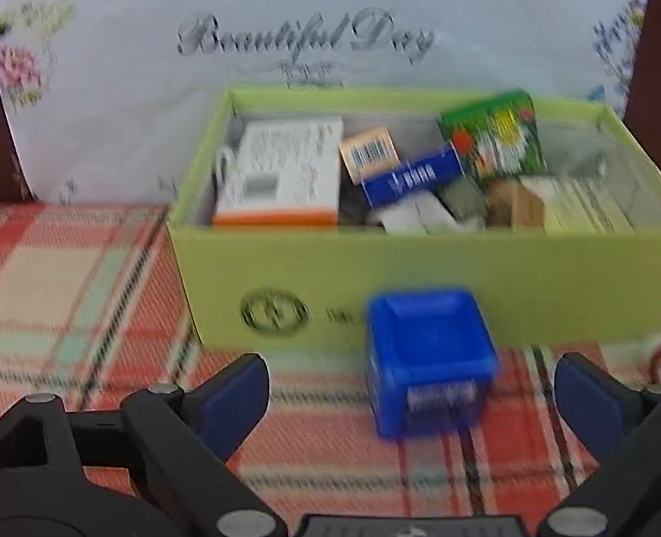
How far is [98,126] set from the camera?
0.395 meters

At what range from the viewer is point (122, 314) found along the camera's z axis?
0.338m

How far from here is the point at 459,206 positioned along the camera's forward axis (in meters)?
0.326

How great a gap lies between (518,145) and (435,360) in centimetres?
19.6

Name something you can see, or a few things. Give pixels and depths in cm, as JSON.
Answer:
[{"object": "blue cube box", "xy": [430, 363], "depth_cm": 24.3}, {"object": "green box", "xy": [434, 288], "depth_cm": 27.7}, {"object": "plaid table", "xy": [41, 303], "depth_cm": 34.4}]

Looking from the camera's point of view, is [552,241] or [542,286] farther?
[542,286]

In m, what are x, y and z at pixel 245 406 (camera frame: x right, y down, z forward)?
(-0.021, 0.033, 0.129)

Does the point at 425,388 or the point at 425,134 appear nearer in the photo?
the point at 425,388

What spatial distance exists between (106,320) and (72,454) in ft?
0.894

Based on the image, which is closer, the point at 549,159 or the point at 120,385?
the point at 120,385

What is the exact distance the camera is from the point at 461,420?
26.3cm

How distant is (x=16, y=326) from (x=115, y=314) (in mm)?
73

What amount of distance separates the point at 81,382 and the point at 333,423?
147 millimetres

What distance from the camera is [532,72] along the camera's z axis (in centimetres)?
36.2

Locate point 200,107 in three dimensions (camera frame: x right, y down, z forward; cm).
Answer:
(-9.6, -11.4, 38.6)

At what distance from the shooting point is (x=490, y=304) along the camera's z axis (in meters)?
0.286

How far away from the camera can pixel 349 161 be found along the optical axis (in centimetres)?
32.6

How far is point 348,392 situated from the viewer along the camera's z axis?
0.298 m
